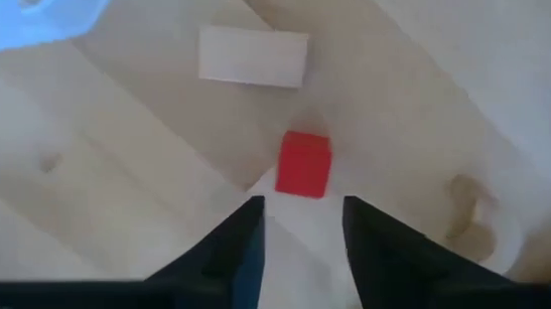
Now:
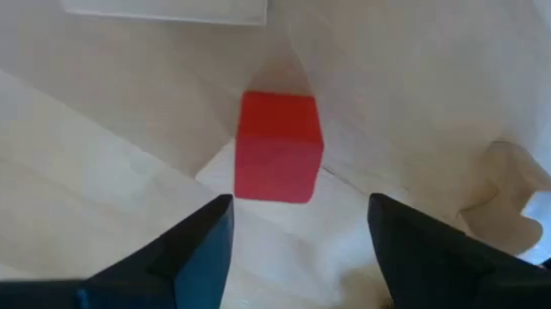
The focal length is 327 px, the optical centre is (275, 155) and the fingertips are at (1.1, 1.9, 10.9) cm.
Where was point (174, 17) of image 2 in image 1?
[252, 81]
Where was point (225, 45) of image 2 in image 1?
[277, 101]
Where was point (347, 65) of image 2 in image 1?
[351, 118]
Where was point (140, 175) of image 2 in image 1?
[209, 188]
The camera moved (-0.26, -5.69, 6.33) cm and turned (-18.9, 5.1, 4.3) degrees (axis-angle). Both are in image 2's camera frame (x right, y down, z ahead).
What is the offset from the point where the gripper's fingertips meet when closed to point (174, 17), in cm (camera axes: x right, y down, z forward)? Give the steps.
Same point in image 1: (252, 81)
Lens distortion: small
Corrected for the turn = (252, 81) rotated by (18.9, -5.1, -4.3) degrees = (206, -45)
Parallax in y = -45 - 17 = -62 px
Pixels from centre = -45 - 155 = -200 px
Depth = (focal length * move down - pixels from centre * move ahead) / parallax = (327 * (-5.69) - (-200) * 6.33) / (-62) = (-1860.63 - (-1266)) / (-62) = -594.63 / (-62) = 9.6 cm
Right of the camera = (x - centre x) * depth / focal length = (174 - 275) * 9.6 / 327 = -3.0 cm
Down from the camera = (y - centre y) * depth / focal length = (17 - 155) * 9.6 / 327 = -4.1 cm
Offset = (right, down, depth) - fingertips = (-3.0, -4.1, 9.6) - (1.1, 1.9, 10.9) = (-4.1, -6.0, -1.3) cm
Between the fingers? no
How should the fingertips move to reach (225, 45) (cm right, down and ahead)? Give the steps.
Same point in image 1: (277, 101)
Lens distortion: small
Corrected for the turn = (277, 101) rotated by (18.9, -5.1, -4.3) degrees = (237, -20)
Parallax in y = -20 - 45 = -65 px
Pixels from centre = -20 - 155 = -175 px
Depth = (focal length * move down - pixels from centre * move ahead) / parallax = (327 * (-5.69) - (-175) * 6.33) / (-65) = (-1860.63 - (-1107.75)) / (-65) = -752.88 / (-65) = 11.6 cm
Right of the camera = (x - centre x) * depth / focal length = (225 - 275) * 11.6 / 327 = -1.8 cm
Down from the camera = (y - centre y) * depth / focal length = (45 - 155) * 11.6 / 327 = -3.9 cm
Offset = (right, down, depth) - fingertips = (-1.8, -3.9, 11.6) - (1.1, 1.9, 10.9) = (-2.9, -5.8, 0.7) cm
Between the fingers? no
